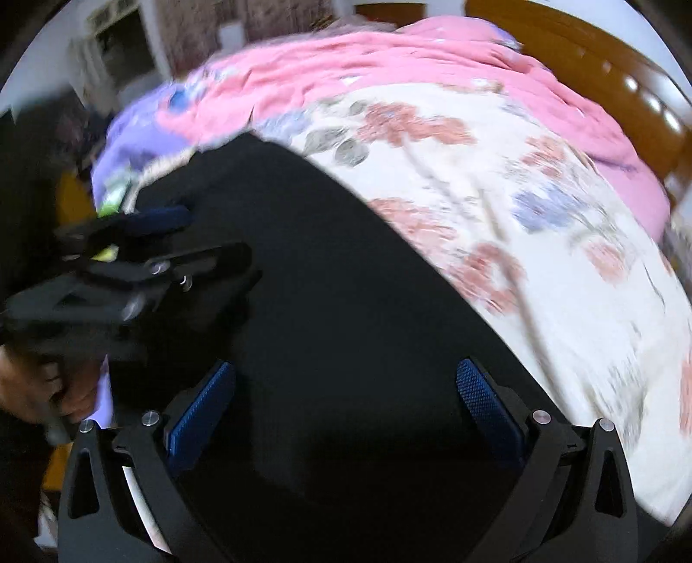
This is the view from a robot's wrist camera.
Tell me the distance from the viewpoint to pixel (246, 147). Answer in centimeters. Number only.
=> 20.3
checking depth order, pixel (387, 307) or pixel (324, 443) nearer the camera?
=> pixel (324, 443)
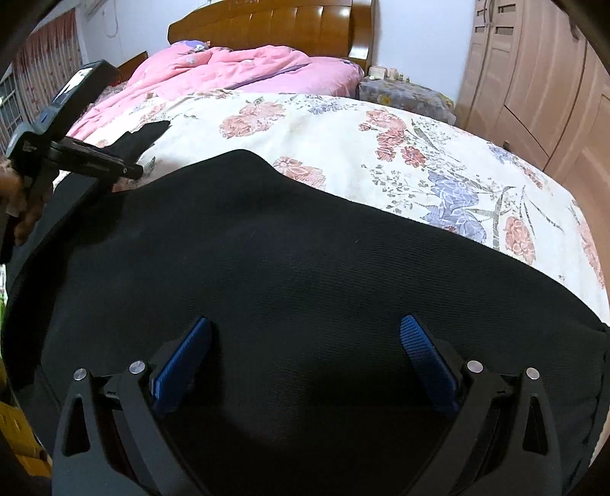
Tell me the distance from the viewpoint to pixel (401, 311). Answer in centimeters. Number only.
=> 12.2
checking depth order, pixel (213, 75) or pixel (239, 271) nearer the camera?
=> pixel (239, 271)
